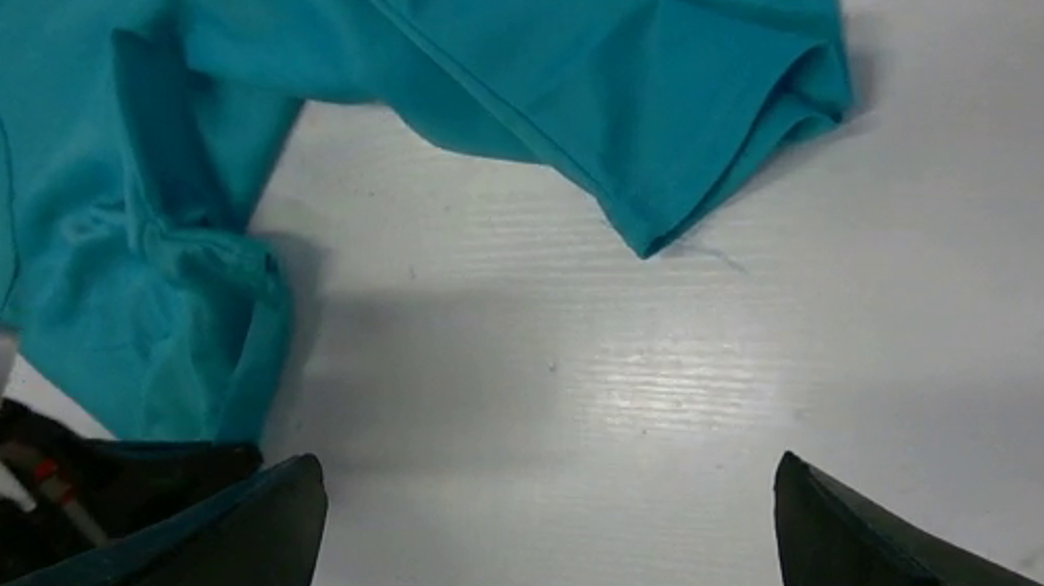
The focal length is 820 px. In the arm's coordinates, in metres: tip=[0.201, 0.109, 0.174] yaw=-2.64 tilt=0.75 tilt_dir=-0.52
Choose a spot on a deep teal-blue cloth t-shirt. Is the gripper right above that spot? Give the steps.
Deep teal-blue cloth t-shirt: pixel (84, 69)
Going straight down, the gripper lands at: (761, 327)
Error right in the picture ≈ -0.329 m
Error up in the picture ≈ 0.102 m
Picture right, in the arm's axes = (cos(yaw), sin(yaw)) = (cos(-2.64), sin(-2.64)) = (-0.877, -0.481)
Picture up, in the arm's axes = (-sin(yaw), cos(yaw)) = (0.481, -0.877)
Move = error right × picture right + error up × picture up = -0.329 × (-0.877, -0.481) + 0.102 × (0.481, -0.877) = (0.338, 0.069) m
Goal = tip + move = (0.201, 0.109) + (0.338, 0.069) = (0.539, 0.178) m
Distance to move = √(0.338² + 0.069²) = 0.345 m
Lined up (within 0.02 m)? 0.345 ≥ 0.02, so no
